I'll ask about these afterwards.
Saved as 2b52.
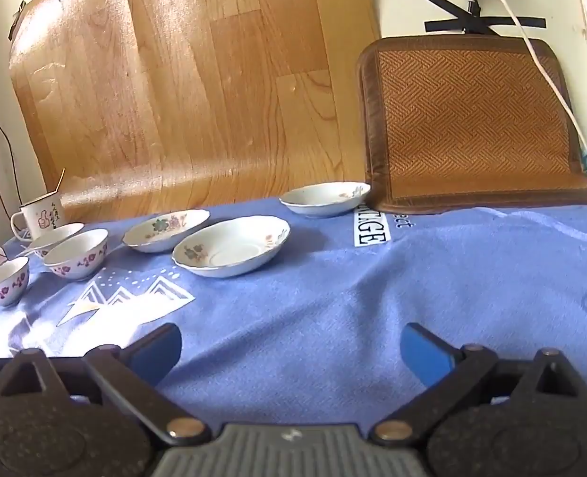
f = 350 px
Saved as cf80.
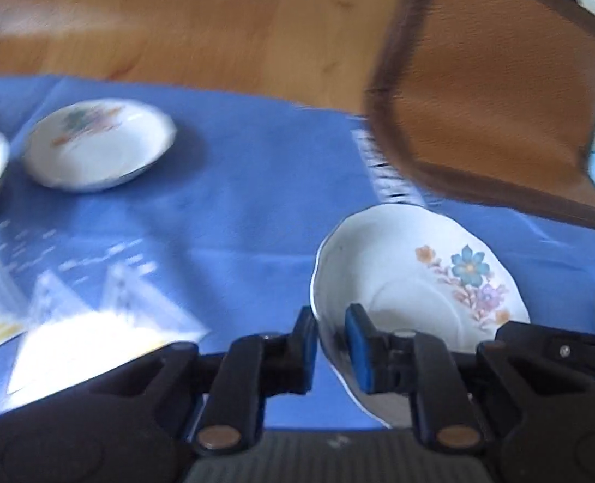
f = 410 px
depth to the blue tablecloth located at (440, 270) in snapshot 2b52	25.1 cm
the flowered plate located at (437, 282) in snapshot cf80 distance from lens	18.1 cm
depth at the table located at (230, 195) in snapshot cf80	28.7 cm
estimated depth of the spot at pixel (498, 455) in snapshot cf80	5.3 cm
